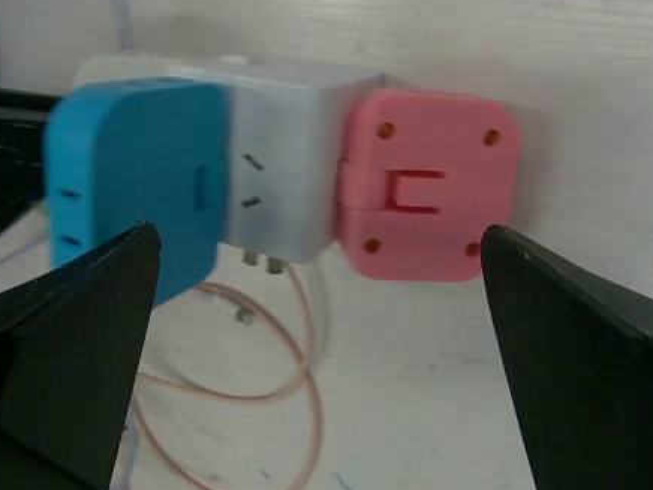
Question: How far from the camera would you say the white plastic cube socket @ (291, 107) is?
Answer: From where the picture was taken, the white plastic cube socket @ (291, 107) is about 17.9 cm away.

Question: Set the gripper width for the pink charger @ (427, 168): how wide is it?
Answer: In reality, the pink charger @ (427, 168) is 5.9 cm wide.

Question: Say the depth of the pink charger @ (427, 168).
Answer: In this image, the depth of the pink charger @ (427, 168) is roughly 19.0 cm.

